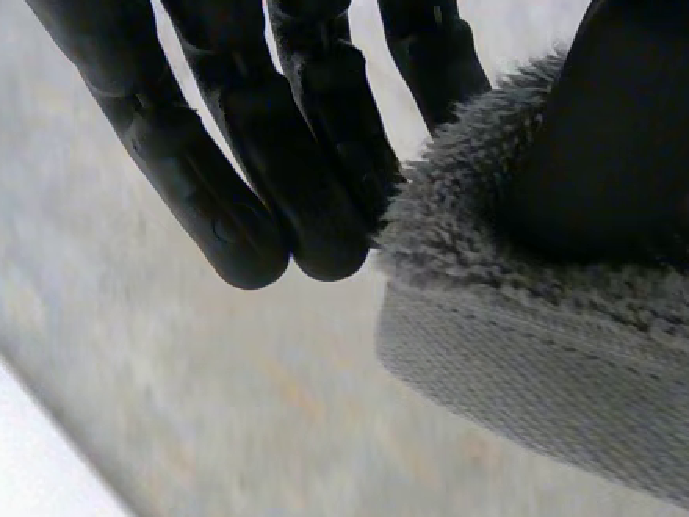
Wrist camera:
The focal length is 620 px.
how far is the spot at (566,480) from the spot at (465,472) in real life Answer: About 0.105 m
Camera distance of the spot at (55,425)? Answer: About 0.761 m
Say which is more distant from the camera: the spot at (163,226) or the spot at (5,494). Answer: The spot at (163,226)
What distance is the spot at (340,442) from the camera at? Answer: About 0.679 m
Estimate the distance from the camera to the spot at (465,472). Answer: About 0.641 m
